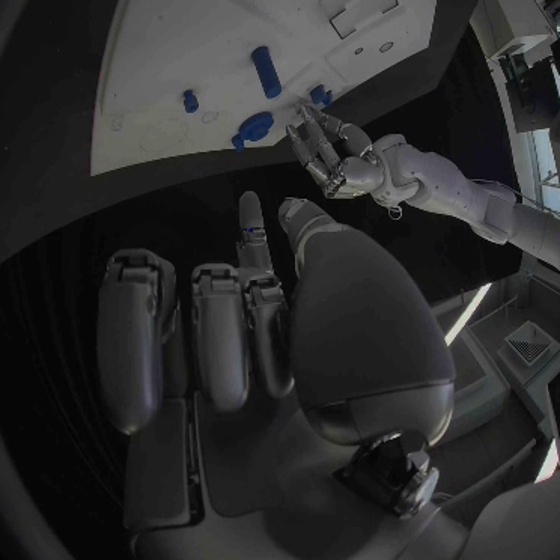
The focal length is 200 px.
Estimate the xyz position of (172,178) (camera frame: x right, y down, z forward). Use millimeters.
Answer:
(-209, -148, 339)

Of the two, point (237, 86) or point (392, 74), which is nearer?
point (237, 86)

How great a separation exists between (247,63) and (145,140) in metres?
0.142

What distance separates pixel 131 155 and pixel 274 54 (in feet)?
0.647

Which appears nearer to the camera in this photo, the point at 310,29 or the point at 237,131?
the point at 310,29

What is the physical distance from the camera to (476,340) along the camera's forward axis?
5.579 feet

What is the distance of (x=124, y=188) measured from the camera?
26.1 cm

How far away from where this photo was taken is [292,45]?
149mm

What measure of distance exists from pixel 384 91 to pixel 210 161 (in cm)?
42.8

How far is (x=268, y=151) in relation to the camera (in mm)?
478

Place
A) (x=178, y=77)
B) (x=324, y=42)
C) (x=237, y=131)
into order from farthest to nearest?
(x=237, y=131) > (x=324, y=42) > (x=178, y=77)

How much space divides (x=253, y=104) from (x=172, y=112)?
0.114 meters

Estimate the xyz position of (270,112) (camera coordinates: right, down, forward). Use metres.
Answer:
(-0.020, -0.214, 0.281)

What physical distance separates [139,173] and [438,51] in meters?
0.584

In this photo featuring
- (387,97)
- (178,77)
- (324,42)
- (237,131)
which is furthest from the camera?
(387,97)

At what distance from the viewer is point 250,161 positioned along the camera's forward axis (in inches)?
19.27

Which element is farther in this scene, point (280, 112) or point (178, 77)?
point (280, 112)

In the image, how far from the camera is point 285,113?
0.309 metres

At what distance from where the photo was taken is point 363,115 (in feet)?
1.603

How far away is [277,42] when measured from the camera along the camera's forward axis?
0.443 ft

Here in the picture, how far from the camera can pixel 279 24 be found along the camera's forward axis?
0.379 ft

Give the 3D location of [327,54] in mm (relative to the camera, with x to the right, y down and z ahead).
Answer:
(54, -220, 182)

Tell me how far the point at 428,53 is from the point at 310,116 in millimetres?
276
